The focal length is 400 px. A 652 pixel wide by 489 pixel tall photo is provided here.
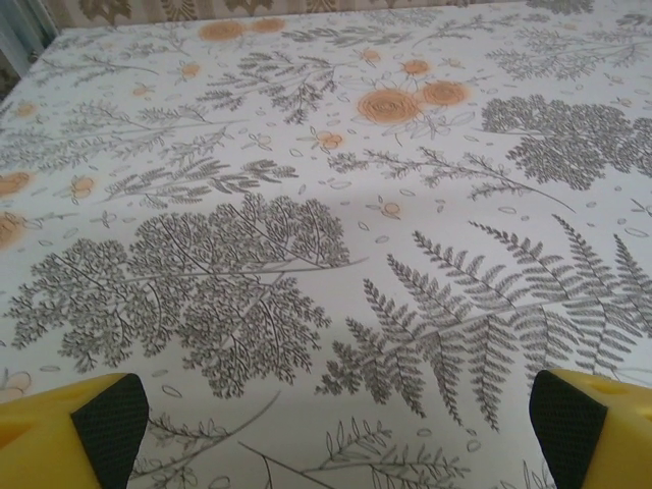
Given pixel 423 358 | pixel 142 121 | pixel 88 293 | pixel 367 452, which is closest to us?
pixel 367 452

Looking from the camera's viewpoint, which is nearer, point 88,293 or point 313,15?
point 88,293

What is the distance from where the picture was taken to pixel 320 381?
15.3 cm

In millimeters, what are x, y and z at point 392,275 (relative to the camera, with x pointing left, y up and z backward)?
(-29, -14, -182)

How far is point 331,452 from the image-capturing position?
13.7cm

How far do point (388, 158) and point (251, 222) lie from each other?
89mm

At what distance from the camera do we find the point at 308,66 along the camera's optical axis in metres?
0.303

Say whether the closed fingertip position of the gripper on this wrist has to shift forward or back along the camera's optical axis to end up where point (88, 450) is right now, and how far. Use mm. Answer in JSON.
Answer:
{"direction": "back", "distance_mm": 20}

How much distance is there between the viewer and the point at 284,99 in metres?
0.277

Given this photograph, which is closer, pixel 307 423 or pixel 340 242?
pixel 307 423

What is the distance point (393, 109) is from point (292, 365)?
0.183 m

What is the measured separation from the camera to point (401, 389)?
0.491 feet

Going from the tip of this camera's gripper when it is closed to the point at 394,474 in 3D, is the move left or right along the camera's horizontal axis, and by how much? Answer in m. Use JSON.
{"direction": "right", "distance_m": 0.020}

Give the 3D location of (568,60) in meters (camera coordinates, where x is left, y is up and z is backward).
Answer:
(-0.179, 0.138, -0.294)

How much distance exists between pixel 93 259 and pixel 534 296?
208 millimetres

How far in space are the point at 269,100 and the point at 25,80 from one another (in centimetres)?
20.1

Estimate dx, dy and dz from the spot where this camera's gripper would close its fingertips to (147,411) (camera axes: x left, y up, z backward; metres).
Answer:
(0.046, -0.006, -0.003)

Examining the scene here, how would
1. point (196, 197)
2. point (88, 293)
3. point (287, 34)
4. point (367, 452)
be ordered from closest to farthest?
1. point (367, 452)
2. point (88, 293)
3. point (196, 197)
4. point (287, 34)

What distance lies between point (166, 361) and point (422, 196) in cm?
14.7

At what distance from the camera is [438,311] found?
6.67 inches

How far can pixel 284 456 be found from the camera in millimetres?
137

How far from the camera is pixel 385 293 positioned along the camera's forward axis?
6.93 inches

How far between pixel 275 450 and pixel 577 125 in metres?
0.251

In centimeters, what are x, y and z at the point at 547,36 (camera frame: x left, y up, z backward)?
(-17.7, 17.0, -31.8)

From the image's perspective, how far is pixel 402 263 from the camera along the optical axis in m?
0.186

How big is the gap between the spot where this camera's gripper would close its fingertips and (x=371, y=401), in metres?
0.060
